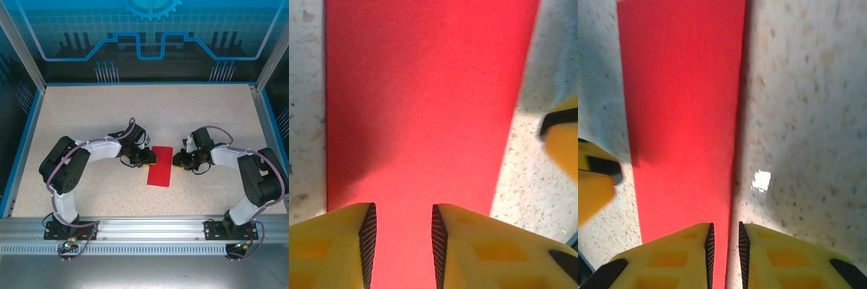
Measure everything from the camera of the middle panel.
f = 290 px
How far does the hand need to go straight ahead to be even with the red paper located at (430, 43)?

1.3 inches

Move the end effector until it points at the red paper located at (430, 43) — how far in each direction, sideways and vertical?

right by 0.3 inches / up by 1.9 inches

